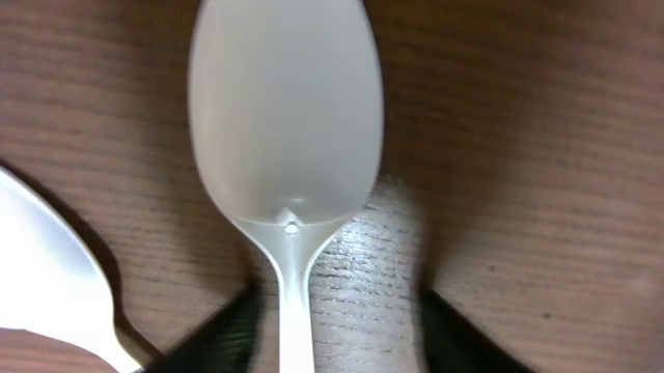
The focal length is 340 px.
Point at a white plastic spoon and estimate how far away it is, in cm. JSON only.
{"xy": [286, 89], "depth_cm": 6.3}
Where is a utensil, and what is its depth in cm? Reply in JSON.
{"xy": [56, 295], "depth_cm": 9.1}
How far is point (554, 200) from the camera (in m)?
0.083
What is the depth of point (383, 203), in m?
0.082
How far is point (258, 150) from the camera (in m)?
0.069
